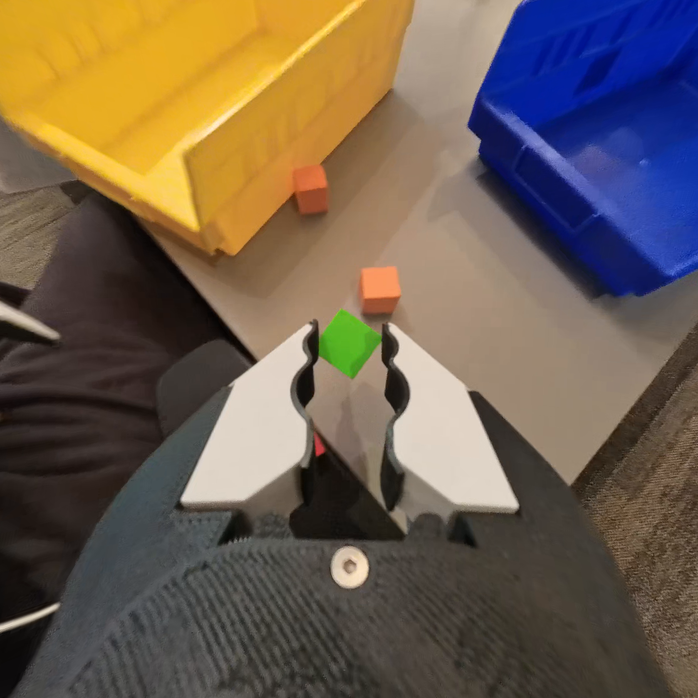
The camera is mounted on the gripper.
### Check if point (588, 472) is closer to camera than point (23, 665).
nope

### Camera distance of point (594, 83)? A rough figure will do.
12 in

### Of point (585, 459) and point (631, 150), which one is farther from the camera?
point (631, 150)

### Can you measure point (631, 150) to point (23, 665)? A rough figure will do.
24 in

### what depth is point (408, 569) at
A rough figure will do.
2 in

